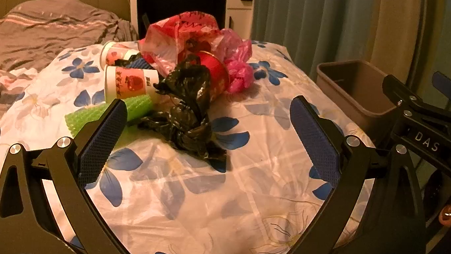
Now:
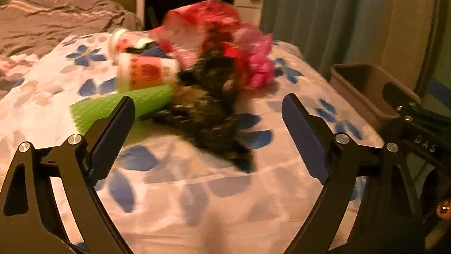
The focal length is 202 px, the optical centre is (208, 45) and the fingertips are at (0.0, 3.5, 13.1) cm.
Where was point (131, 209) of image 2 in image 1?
[119, 204]
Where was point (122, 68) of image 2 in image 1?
[108, 81]
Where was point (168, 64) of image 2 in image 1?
[149, 75]
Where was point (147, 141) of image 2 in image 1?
[133, 144]
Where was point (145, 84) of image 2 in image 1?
[130, 93]
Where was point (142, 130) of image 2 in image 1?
[128, 134]
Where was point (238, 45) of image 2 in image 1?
[214, 53]
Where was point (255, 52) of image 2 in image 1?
[235, 58]
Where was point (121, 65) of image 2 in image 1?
[107, 78]
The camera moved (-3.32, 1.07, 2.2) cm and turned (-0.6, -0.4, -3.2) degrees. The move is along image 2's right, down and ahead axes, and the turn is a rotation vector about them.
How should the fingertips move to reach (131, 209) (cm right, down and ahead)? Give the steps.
Same point in image 1: (119, 204)
Lens distortion: too large to triangulate
Depth: about 13.1 cm
Right of the camera: about -7.2 cm
Down from the camera: about 15.3 cm
From the fingertips = (right, down, depth) - fingertips = (-7.2, 15.3, 13.1) - (0.0, 3.5, 13.1) = (-7.2, 11.8, 0.0) cm
Between the fingers? no
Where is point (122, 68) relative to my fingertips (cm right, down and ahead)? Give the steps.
Same point in image 1: (108, 81)
Lens distortion: too large to triangulate
Depth: about 23.6 cm
Right of the camera: about -10.8 cm
Down from the camera: about 2.9 cm
From the fingertips = (right, down, depth) - fingertips = (-10.8, 2.9, 23.6) - (0.0, 3.5, 13.1) = (-10.8, -0.6, 10.5) cm
Between the fingers? no
